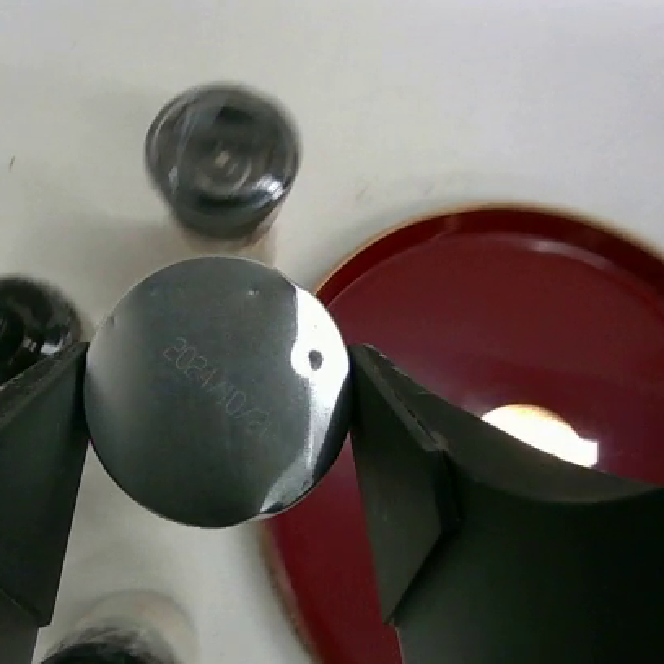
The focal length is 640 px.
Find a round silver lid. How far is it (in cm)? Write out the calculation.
Pixel: (217, 386)
Edge pixels: (217, 257), (217, 528)
Span in pixels = 528 − 257 = 271 px
Physical span ≈ 5.6 cm
Depth = focal length × physical span ÷ span in pixels = 640 × 5.6 ÷ 271 = 13.2 cm
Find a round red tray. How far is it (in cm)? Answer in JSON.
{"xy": [546, 298], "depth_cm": 37.8}
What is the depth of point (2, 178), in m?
0.39
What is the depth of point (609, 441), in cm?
35.4
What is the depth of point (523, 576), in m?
0.06
